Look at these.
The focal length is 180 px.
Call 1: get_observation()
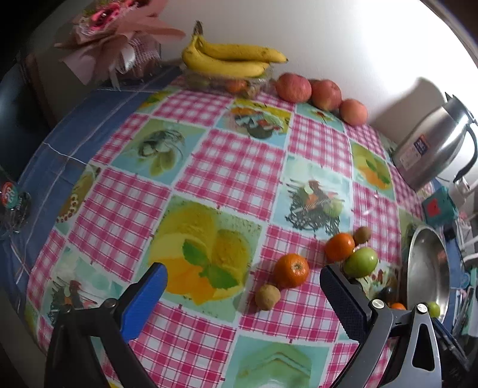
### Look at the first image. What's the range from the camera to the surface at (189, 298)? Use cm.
16.6

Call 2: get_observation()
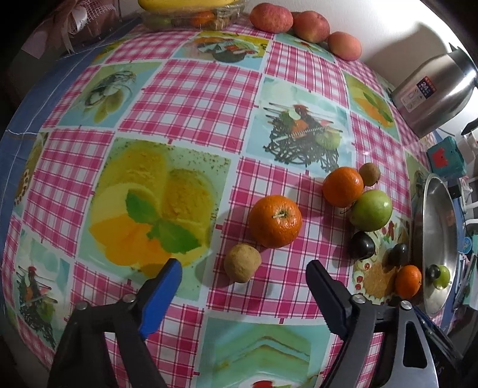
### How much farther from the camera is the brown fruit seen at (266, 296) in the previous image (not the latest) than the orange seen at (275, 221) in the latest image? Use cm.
4.6

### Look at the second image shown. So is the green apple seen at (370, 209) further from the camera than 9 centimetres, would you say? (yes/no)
yes

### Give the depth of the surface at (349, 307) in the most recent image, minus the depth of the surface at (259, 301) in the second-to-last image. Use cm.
-9.9

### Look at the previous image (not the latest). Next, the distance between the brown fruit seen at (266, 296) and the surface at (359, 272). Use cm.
11.4

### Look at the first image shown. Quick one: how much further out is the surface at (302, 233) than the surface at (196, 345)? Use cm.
7.3

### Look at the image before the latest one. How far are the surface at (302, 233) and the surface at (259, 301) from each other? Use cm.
9.9

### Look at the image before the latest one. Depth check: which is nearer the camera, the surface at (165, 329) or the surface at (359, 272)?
surface at (165, 329)

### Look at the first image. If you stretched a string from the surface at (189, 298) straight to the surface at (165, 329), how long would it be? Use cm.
4.5

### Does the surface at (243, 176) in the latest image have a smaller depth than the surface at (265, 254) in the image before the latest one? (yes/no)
yes

